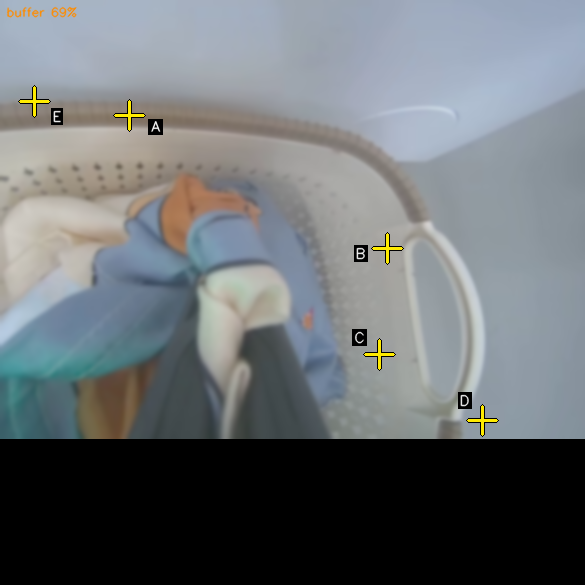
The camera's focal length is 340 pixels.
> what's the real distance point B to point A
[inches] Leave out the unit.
6.4
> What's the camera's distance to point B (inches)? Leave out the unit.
8.4
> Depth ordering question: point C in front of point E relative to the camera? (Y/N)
N
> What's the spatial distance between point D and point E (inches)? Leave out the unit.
19.0
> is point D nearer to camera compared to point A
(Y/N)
N
